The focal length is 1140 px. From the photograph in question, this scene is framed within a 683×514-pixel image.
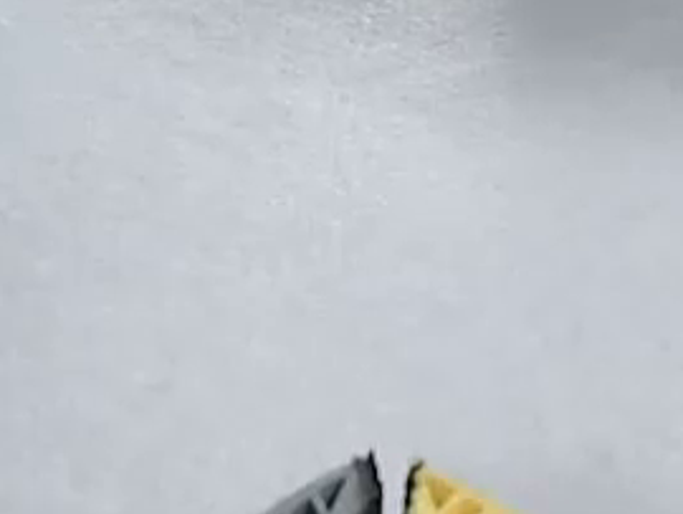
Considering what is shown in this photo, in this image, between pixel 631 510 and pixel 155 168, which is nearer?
pixel 631 510

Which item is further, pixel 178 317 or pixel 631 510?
pixel 178 317

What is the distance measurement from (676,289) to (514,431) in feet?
0.208

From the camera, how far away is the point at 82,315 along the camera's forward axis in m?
0.339

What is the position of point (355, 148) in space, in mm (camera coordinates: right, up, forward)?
(5, 35, 374)

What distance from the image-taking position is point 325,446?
28.5 cm

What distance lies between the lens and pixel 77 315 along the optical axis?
339 millimetres

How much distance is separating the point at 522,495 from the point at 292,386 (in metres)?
0.072

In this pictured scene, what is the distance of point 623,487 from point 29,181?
229 millimetres

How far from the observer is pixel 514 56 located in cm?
39.5

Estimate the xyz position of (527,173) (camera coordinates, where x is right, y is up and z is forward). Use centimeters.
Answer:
(5.7, 2.6, 34.9)

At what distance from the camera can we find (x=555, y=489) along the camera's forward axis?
0.262 meters

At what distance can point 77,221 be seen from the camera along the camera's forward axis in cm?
37.3

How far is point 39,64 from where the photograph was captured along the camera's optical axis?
0.448 metres

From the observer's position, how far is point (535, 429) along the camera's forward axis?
0.906 ft

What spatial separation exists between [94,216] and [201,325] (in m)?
0.068

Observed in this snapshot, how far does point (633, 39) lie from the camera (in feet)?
1.277

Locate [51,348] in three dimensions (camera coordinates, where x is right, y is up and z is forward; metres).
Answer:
(-0.081, -0.026, 0.331)

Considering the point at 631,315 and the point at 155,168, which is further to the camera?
the point at 155,168

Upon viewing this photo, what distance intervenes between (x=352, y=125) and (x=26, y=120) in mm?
120

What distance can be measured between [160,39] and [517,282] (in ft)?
0.645
